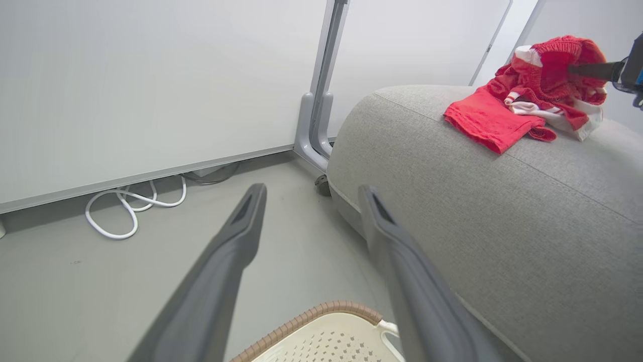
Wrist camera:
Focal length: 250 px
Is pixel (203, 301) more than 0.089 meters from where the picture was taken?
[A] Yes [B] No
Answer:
B
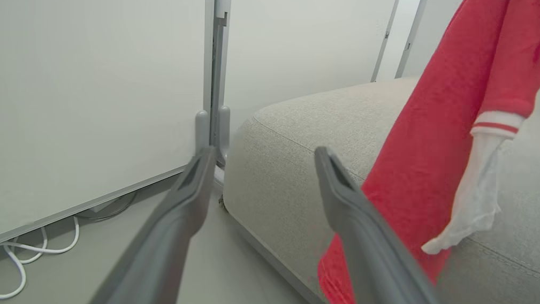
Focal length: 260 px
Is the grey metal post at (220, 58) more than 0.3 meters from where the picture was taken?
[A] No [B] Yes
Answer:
B
